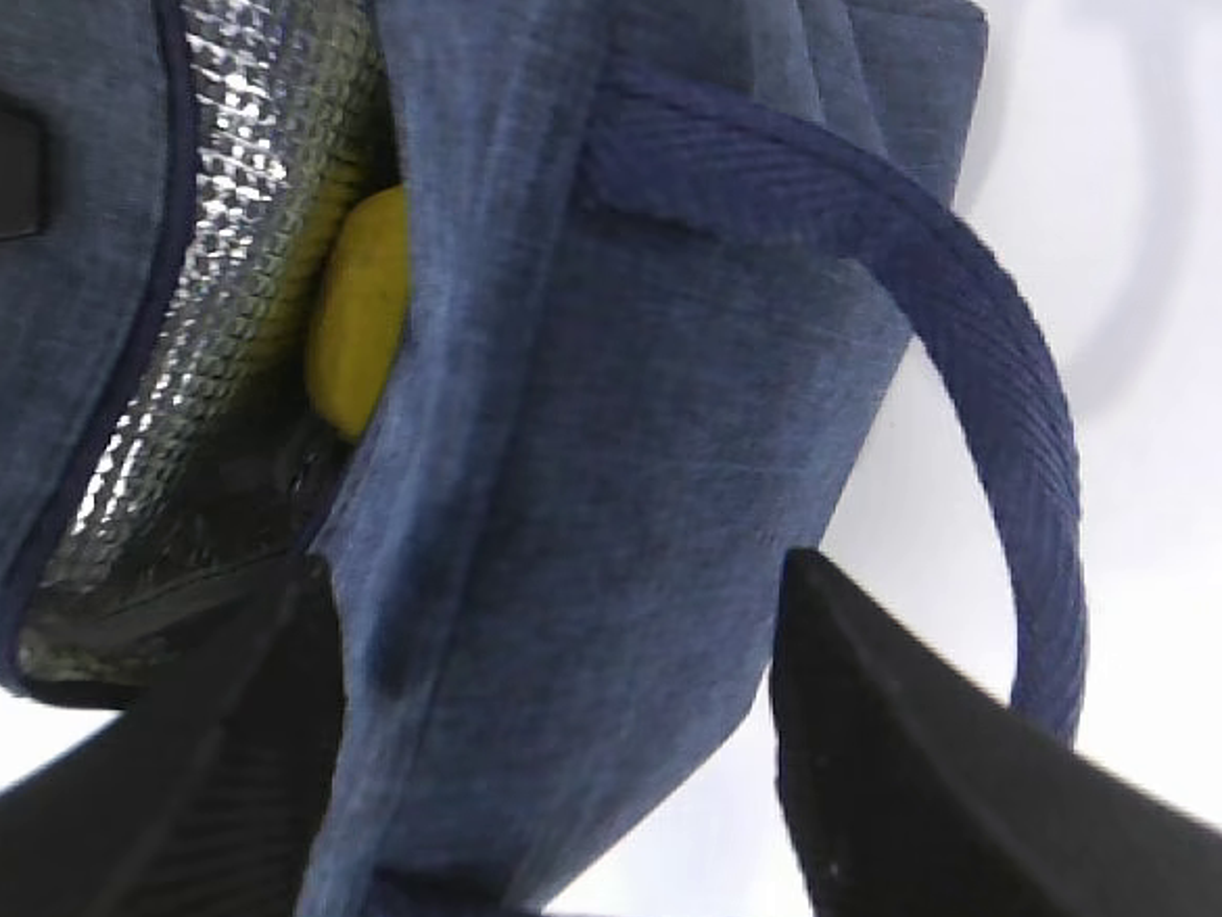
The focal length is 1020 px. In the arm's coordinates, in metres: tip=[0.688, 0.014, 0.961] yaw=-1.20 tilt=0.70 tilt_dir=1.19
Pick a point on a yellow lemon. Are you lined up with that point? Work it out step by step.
Yellow lemon: at (362, 312)
Going straight down, the gripper lands at: (598, 608)
Gap right in the picture ≈ -0.091 m
Gap up in the picture ≈ 0.052 m
Picture right, in the arm's axes = (cos(yaw), sin(yaw)) = (cos(-1.20), sin(-1.20)) = (0.362, -0.932)
Picture up, in the arm's axes = (-sin(yaw), cos(yaw)) = (0.932, 0.362)
Move = gap right · picture right + gap up · picture up = -0.091 · (0.362, -0.932) + 0.052 · (0.932, 0.362) = (0.016, 0.104) m
Target = tip + move = (0.688, 0.014) + (0.016, 0.104) = (0.704, 0.118) m
Distance to move = √(0.016² + 0.104²) = 0.105 m
Lined up (within 0.02 m)? 0.105 ≥ 0.02, so no
